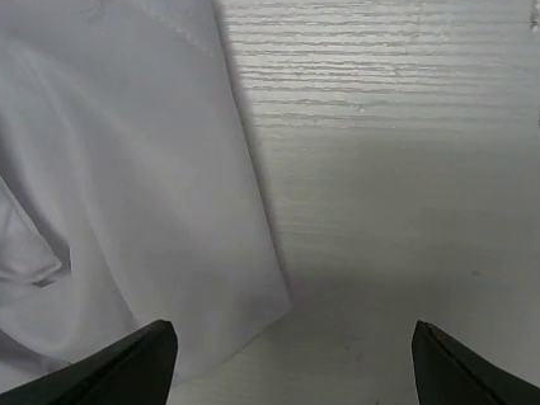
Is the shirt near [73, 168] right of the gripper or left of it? I'd say left.
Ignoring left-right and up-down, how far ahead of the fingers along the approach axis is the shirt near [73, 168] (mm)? Approx. 73 mm.
